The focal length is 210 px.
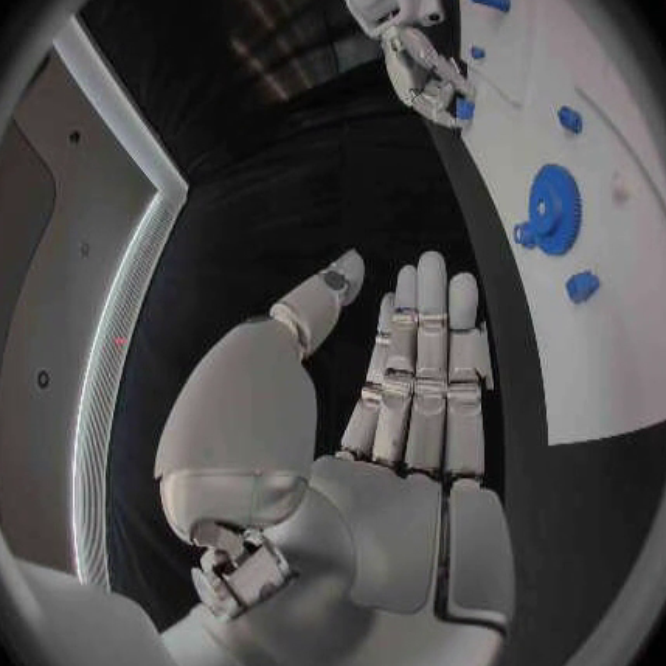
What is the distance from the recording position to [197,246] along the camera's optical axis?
3.398 feet

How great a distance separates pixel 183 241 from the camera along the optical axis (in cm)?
111.5

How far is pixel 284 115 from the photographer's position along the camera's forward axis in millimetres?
1054

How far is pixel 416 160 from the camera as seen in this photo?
0.81 metres

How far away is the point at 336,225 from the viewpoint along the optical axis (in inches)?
31.25

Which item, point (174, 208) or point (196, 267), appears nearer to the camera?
point (196, 267)

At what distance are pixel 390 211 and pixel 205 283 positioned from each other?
0.85 meters

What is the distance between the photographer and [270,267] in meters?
0.81

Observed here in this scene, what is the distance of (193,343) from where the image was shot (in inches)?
31.48

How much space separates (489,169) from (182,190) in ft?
6.30

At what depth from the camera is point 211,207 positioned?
1.14m

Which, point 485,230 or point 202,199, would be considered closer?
point 485,230

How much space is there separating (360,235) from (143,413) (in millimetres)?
1181

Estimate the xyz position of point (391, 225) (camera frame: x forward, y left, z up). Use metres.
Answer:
(0.728, -0.216, 0.313)

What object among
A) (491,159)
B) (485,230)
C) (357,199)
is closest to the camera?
(491,159)

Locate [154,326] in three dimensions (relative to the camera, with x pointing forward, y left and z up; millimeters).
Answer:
(924, 975, 31)

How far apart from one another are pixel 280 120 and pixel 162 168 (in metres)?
0.92

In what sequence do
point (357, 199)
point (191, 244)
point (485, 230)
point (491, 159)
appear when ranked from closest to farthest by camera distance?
point (491, 159) → point (485, 230) → point (357, 199) → point (191, 244)

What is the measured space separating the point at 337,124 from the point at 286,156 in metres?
0.35

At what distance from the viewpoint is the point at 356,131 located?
3.298ft

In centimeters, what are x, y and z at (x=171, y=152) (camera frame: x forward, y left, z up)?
(112.3, 122.3, 110.5)

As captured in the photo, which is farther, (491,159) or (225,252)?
(225,252)

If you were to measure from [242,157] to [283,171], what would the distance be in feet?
1.67
